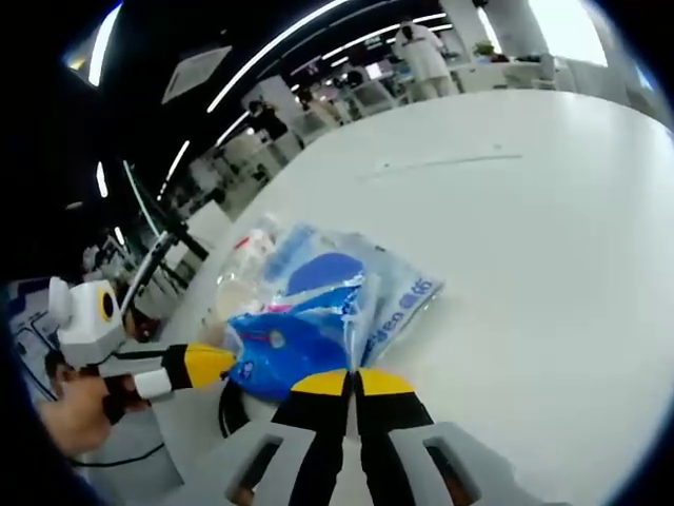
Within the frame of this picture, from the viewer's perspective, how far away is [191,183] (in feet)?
13.508

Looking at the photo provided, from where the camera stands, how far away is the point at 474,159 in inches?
10.44

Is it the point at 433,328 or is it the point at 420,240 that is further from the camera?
the point at 420,240

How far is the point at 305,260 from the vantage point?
26.3cm

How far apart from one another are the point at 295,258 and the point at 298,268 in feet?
0.070

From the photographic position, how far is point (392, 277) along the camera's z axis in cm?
18.9

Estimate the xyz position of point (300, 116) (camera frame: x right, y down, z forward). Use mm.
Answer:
(-592, -1816, 2275)

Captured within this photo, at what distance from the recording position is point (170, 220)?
1.643 feet

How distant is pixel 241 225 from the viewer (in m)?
0.568

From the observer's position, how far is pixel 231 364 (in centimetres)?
16.8

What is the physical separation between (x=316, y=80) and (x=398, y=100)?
144.1 centimetres

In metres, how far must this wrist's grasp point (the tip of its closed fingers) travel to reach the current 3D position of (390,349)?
0.039

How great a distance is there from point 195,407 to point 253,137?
532.1 cm

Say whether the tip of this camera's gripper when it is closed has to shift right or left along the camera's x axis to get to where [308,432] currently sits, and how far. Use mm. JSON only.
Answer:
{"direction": "left", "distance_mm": 24}

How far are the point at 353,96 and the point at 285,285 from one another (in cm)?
271.4

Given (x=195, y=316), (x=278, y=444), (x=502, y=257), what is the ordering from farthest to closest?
(x=195, y=316), (x=502, y=257), (x=278, y=444)

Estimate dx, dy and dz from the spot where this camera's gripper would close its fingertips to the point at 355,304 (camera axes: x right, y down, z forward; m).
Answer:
(-0.007, -0.031, 0.005)

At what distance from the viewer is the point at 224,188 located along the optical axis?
4516 millimetres

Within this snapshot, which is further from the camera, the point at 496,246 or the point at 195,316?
the point at 195,316

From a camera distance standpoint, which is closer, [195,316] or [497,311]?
[497,311]

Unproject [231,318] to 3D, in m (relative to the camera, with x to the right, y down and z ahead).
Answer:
(-0.111, 0.052, 0.186)

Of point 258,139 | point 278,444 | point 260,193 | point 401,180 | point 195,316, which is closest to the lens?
point 278,444

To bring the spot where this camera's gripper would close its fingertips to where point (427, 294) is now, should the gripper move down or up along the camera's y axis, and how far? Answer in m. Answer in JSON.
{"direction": "up", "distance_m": 0.033}

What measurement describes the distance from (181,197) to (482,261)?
6.002 m

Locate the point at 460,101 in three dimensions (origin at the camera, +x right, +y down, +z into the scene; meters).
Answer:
(0.354, -0.511, 0.500)

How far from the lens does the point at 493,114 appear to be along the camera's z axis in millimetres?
349

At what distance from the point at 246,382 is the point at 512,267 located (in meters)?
0.243
